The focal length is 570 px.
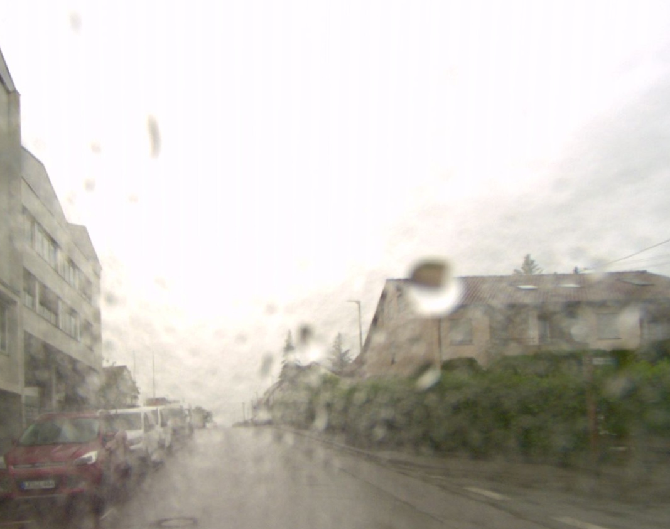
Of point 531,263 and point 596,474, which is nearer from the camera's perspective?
point 596,474

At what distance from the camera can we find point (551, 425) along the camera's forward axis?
15.0 metres

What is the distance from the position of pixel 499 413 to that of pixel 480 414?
49cm

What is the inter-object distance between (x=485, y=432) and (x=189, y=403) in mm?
27784

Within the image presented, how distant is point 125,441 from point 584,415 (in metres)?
10.9

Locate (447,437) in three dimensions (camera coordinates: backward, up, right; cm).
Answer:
(-1639, -488, 313)

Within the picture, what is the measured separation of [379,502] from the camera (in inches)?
380

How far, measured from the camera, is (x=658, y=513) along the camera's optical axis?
532 inches

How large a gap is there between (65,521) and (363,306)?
789 inches

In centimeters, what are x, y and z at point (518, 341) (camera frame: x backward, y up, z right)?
(-3187, -421, 920)

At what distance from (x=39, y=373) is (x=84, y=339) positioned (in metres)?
7.42

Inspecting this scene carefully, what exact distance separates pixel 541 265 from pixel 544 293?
28995 millimetres

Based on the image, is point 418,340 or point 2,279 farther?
point 418,340

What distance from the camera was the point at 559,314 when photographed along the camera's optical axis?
3230 centimetres

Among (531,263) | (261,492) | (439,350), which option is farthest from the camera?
(531,263)

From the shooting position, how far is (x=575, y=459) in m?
14.5

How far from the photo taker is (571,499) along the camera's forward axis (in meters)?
14.3

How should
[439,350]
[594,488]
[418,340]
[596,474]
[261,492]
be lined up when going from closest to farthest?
[261,492] → [594,488] → [596,474] → [439,350] → [418,340]

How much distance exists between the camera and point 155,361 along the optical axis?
64.3 m

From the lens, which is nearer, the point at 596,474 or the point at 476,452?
the point at 596,474

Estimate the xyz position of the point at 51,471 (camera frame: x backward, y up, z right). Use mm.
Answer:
(-7675, -3033, -4297)

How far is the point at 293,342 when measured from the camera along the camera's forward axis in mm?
69462

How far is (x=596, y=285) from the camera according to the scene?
36.1 m
